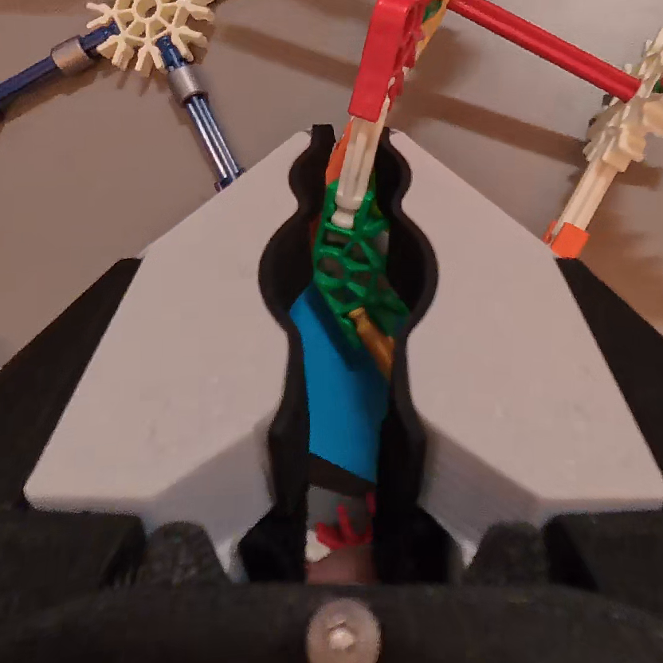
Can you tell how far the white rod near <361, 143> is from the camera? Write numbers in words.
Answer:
twelve centimetres
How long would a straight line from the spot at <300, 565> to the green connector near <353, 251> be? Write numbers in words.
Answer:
eight centimetres
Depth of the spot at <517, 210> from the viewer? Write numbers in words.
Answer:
seventeen centimetres
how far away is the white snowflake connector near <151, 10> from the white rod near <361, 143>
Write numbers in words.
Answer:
ten centimetres
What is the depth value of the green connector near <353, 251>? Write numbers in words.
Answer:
fourteen centimetres
